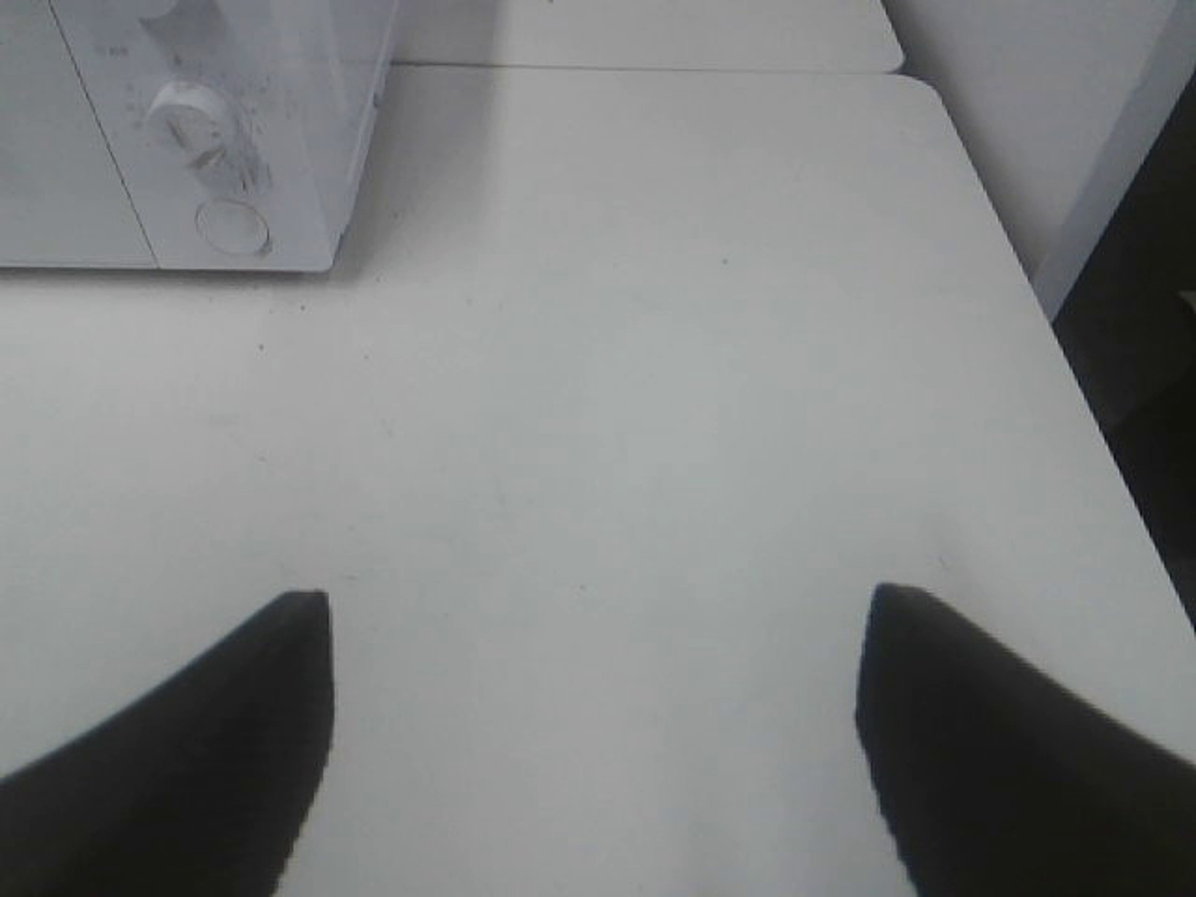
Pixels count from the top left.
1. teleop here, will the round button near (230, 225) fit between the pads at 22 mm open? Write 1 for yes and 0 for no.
0
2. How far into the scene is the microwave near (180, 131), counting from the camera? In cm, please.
42.5
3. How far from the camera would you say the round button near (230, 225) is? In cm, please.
48.4
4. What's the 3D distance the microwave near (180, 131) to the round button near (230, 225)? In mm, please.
67
